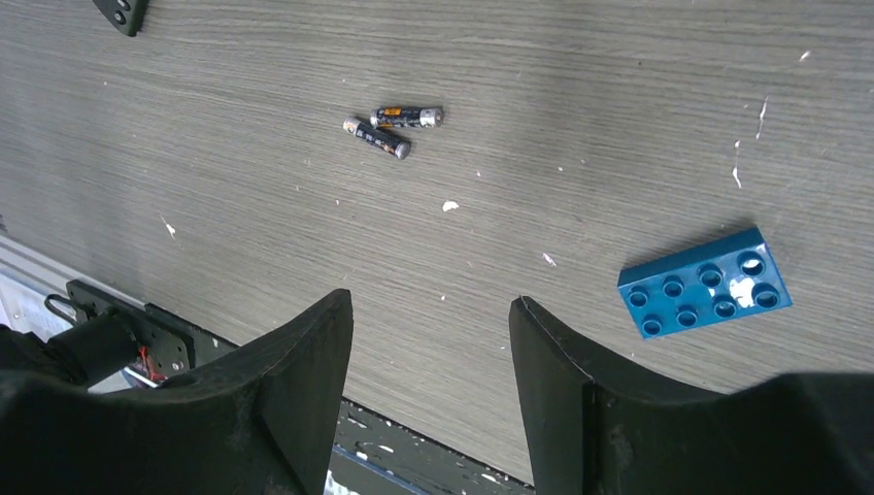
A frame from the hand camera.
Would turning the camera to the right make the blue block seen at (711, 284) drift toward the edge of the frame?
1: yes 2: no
2: no
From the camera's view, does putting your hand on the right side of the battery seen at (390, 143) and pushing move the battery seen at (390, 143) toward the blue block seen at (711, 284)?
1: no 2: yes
1: no
